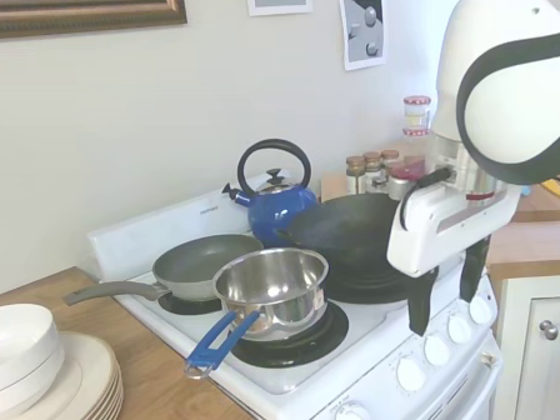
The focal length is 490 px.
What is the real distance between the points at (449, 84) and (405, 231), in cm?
14.2
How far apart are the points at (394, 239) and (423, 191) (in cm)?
5.5
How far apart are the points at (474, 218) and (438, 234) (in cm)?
6.4
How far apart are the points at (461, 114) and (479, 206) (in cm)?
18.4
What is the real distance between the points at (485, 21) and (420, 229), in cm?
18.8
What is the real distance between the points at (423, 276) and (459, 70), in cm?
21.1
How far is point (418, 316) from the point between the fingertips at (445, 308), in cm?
5.0
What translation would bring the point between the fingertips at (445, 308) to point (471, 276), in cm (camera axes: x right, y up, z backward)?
3.4, 3.6, -0.8
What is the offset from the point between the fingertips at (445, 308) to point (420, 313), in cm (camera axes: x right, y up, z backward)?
-3.8, 0.2, 3.7
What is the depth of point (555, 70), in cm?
31.1
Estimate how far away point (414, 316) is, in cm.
56.1
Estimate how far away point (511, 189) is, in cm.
55.8
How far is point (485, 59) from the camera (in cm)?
35.2
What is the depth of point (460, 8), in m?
0.433
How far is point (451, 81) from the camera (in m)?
0.449
